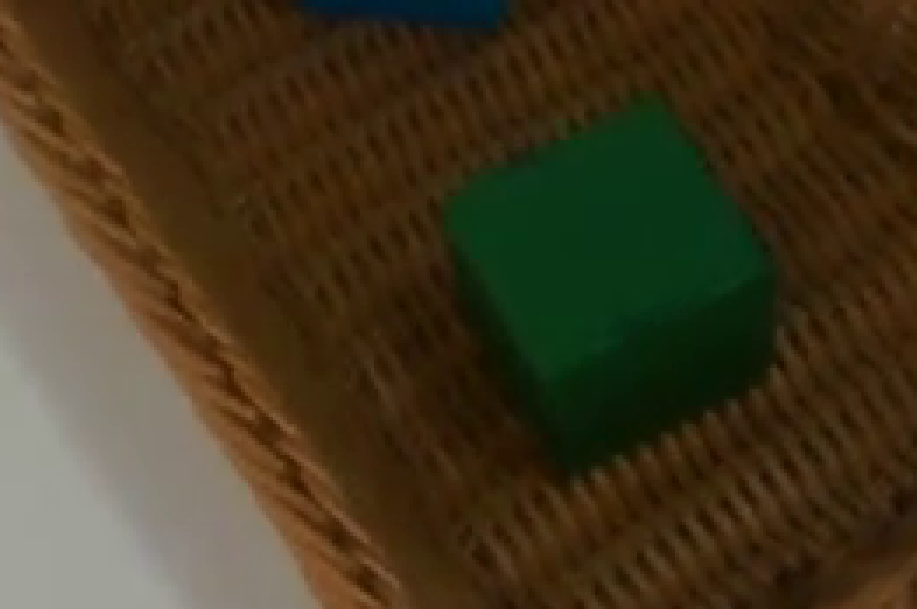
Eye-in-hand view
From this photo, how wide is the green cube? About 5.5 cm.
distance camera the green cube Somewhere near 41.5 cm.
